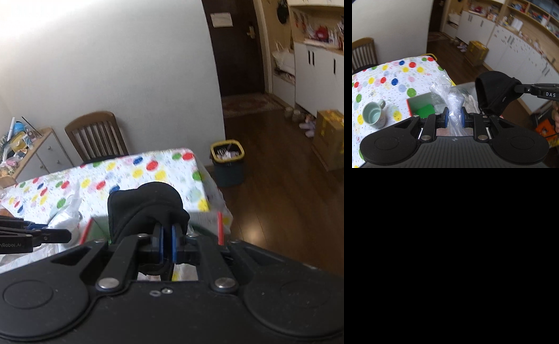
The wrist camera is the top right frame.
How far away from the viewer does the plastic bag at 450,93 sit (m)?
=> 0.172 metres
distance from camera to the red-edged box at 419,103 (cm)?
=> 31.6 centimetres
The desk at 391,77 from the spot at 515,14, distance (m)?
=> 2.248 metres
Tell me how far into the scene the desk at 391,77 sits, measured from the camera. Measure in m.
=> 0.426 metres
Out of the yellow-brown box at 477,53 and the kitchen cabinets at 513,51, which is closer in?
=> the kitchen cabinets
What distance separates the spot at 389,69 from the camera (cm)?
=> 45.3 centimetres
